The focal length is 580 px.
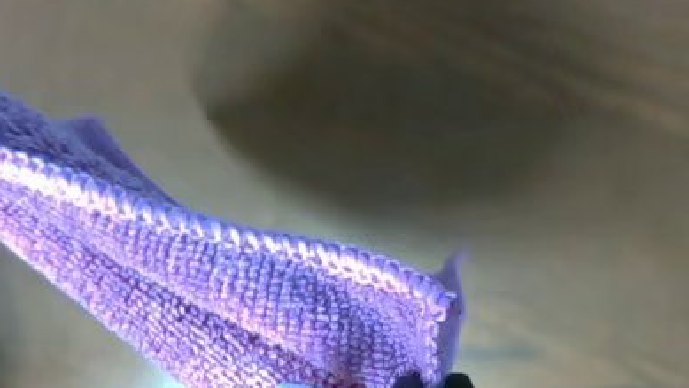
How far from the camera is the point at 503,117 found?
16.42 inches

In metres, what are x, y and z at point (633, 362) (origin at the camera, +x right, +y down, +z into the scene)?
(0.201, 0.117, 0.372)

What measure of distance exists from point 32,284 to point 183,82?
0.657 feet

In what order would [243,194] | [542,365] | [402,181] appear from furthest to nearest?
[243,194], [402,181], [542,365]

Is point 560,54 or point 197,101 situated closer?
point 560,54

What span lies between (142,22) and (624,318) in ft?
1.451

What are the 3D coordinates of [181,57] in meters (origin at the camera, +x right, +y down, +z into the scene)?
(-0.128, -0.109, 0.488)

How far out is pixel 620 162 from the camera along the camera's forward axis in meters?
0.392

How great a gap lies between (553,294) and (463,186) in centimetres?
10.2

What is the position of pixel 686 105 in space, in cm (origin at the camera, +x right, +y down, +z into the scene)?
(24.7, -6.5, 38.5)

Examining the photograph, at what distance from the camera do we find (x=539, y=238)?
0.399m

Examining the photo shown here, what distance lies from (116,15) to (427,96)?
270mm

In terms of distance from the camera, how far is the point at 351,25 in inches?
17.96

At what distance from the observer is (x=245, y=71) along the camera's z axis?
47.3 cm

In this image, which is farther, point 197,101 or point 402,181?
point 197,101

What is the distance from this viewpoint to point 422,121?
1.417 ft

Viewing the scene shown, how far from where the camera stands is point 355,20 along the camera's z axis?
0.456 m

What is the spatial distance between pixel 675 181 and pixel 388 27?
243mm

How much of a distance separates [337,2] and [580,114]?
20.7cm

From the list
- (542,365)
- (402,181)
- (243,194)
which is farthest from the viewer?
(243,194)

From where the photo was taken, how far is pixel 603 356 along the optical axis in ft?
1.237

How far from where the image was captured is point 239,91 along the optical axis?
1.547ft

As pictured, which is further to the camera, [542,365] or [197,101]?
[197,101]
